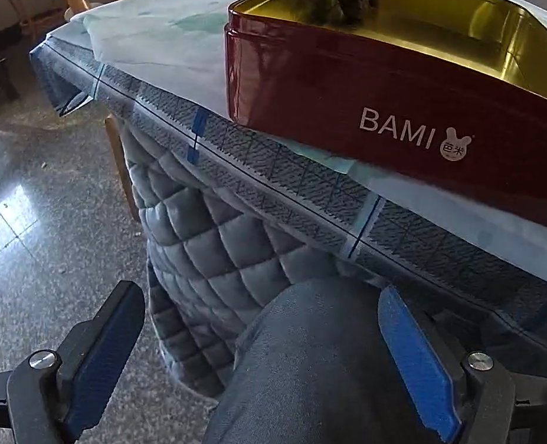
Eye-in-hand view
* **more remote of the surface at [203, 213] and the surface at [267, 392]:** the surface at [203, 213]
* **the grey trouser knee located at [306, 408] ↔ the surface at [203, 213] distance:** 25 cm
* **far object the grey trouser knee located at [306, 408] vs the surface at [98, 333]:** the grey trouser knee located at [306, 408]
